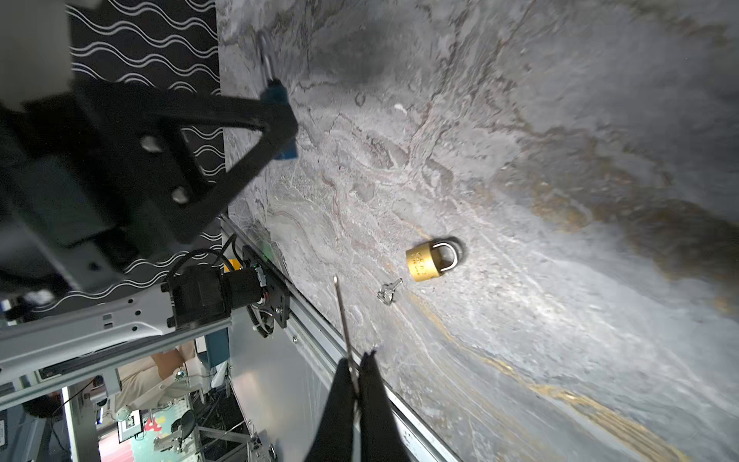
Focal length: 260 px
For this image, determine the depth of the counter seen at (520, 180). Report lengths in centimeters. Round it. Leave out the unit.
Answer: 15
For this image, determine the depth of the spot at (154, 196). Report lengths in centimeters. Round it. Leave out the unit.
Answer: 10
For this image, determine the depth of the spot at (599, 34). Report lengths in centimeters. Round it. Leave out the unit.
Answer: 12
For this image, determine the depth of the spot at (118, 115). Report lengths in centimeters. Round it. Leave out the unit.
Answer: 9
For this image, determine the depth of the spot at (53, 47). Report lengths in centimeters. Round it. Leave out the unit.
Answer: 11
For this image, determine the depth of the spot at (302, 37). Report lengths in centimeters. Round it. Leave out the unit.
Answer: 30
